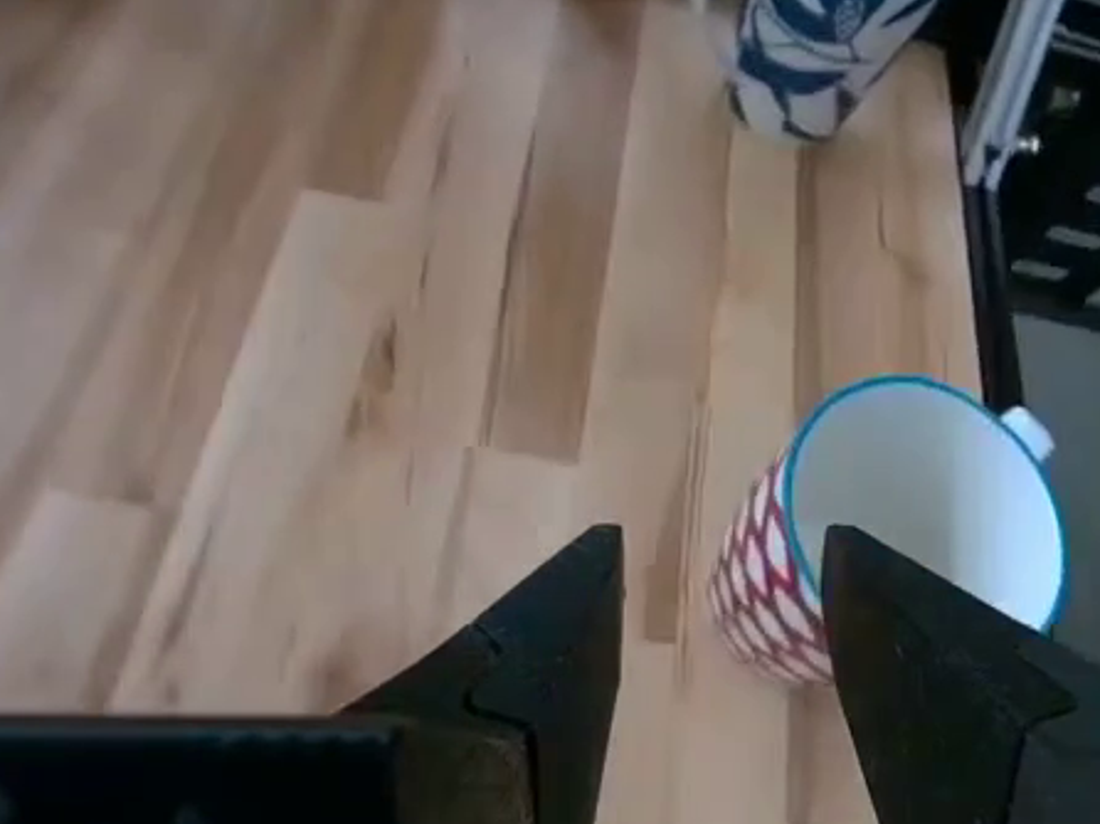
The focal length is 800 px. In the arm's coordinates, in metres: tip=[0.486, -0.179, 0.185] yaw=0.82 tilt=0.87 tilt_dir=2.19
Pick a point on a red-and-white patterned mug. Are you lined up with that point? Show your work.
Red-and-white patterned mug: at (906, 465)
Where the gripper would land if lowered vertically: (567, 740)
Offset right in the image ≈ 0.081 m
Offset up in the image ≈ 0.063 m
Image right, in the arm's axes = (cos(yaw), sin(yaw)) = (cos(0.82), sin(0.82)) = (0.682, 0.731)
Image up, in the arm's axes = (-sin(yaw), cos(yaw)) = (-0.731, 0.682)
Move = offset right × image right + offset up × image up = 0.081 × (0.682, 0.731) + 0.063 × (-0.731, 0.682) = (0.009, 0.102) m
New position = tip + move = (0.486, -0.179) + (0.009, 0.102) = (0.495, -0.077) m
Distance to move = √(0.009² + 0.102²) = 0.102 m
Lined up (within 0.02 m)? 0.102 ≥ 0.02, so no
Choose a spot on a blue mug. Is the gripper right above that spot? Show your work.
Blue mug: at (829, 23)
Where the gripper would land if lowered vertically: (567, 740)
Offset right in the image ≈ 0.086 m
Offset up in the image ≈ 0.279 m
Image right, in the arm's axes = (cos(yaw), sin(yaw)) = (cos(0.82), sin(0.82)) = (0.682, 0.731)
Image up, in the arm's axes = (-sin(yaw), cos(yaw)) = (-0.731, 0.682)
Move = offset right × image right + offset up × image up = 0.086 × (0.682, 0.731) + 0.279 × (-0.731, 0.682) = (-0.145, 0.253) m
New position = tip + move = (0.486, -0.179) + (-0.145, 0.253) = (0.341, 0.074) m
Distance to move = √((-0.145)² + 0.253²) = 0.292 m
Lined up (within 0.02 m)? 0.292 ≥ 0.02, so no
